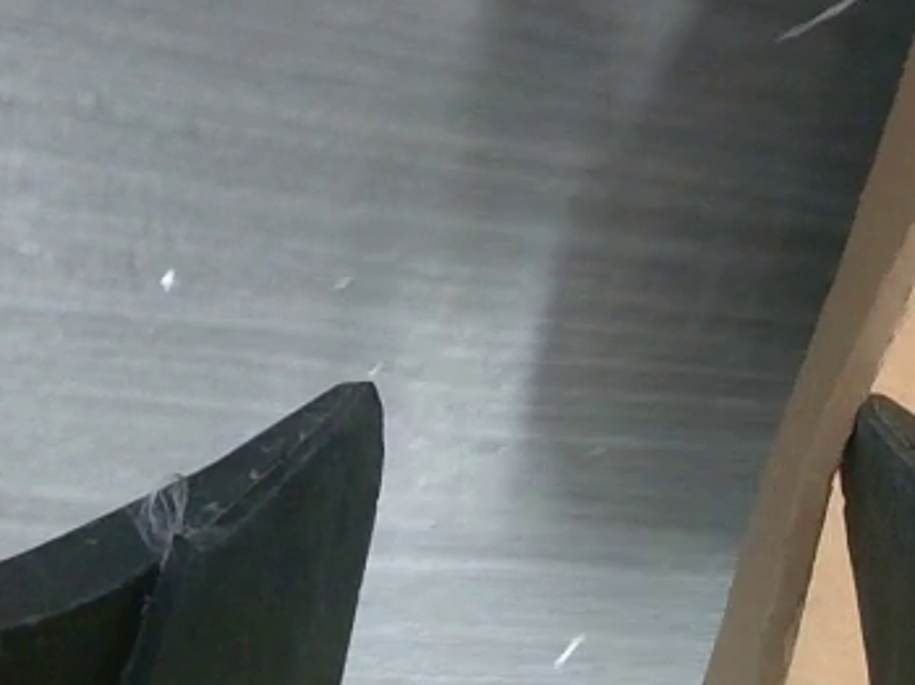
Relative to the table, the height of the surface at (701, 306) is 0.00 metres.
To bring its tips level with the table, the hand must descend 0.09 metres.
